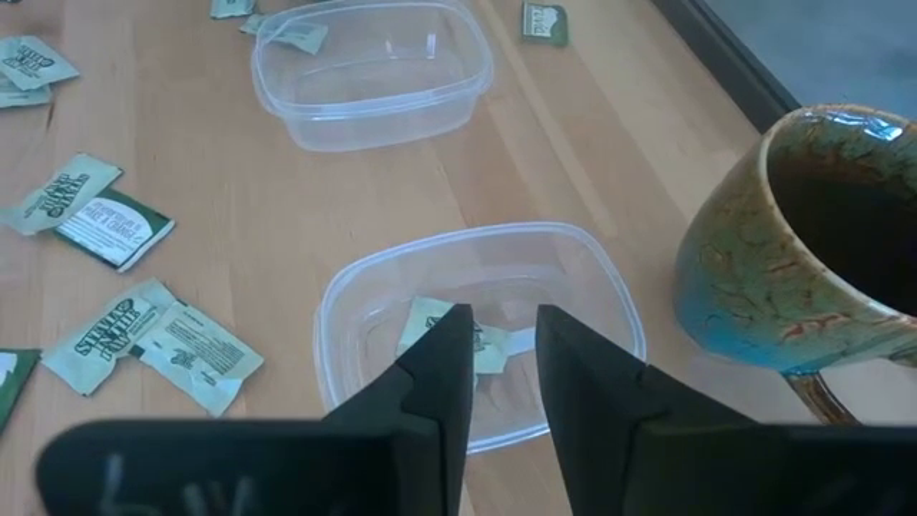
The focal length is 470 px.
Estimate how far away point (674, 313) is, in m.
0.27
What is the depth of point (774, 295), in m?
0.18
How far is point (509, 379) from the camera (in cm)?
24.6
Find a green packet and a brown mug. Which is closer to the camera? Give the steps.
Green packet: pixel (116, 228), depth ≈ 27.0 cm
Brown mug: pixel (797, 264), depth ≈ 16.7 cm
Depths: 16.7 < 27.0
Closer to the camera: brown mug
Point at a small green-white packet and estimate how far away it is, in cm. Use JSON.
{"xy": [88, 174], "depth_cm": 28.6}
